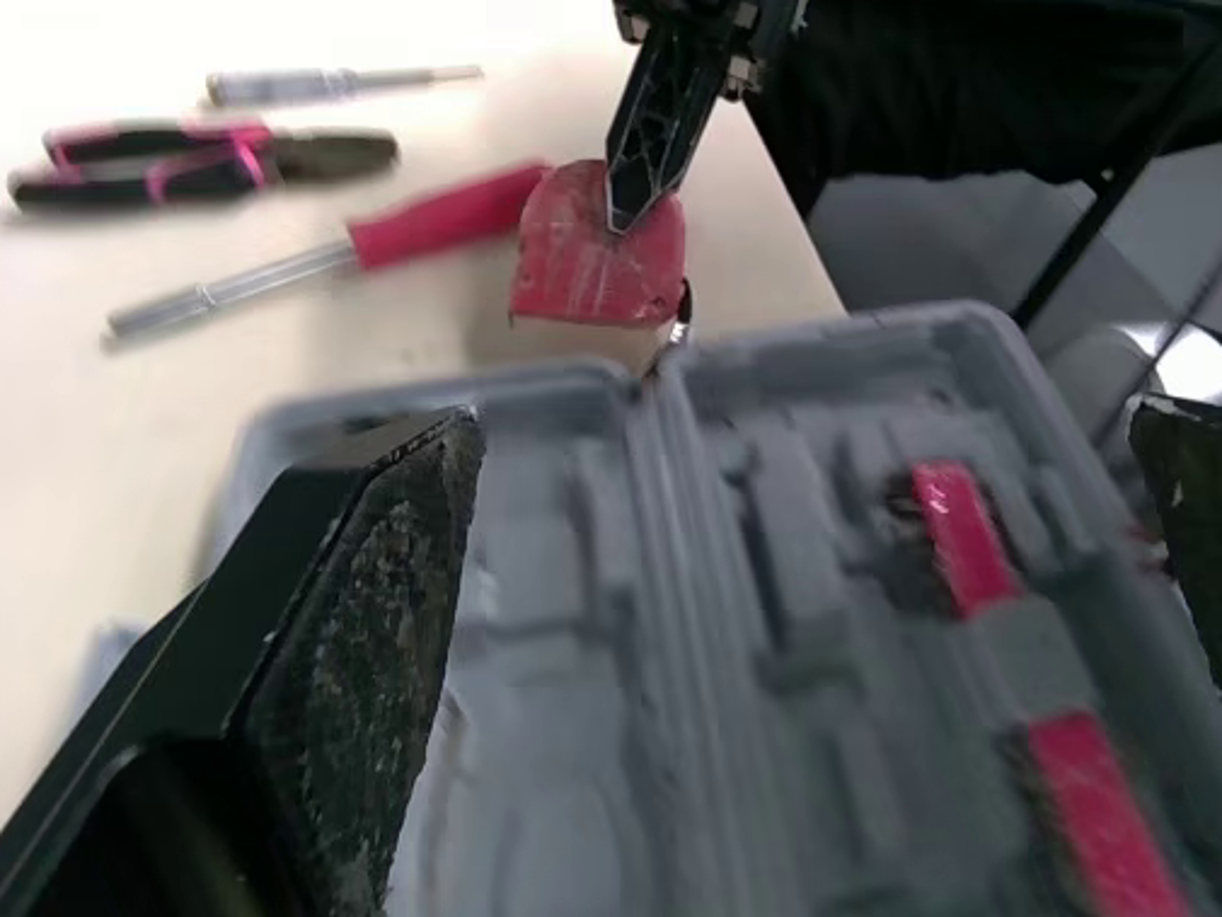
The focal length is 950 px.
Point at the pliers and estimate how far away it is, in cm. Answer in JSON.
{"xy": [107, 168], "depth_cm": 39.7}
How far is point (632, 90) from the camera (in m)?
0.312
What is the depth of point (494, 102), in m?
0.446
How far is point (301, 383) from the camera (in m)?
0.315
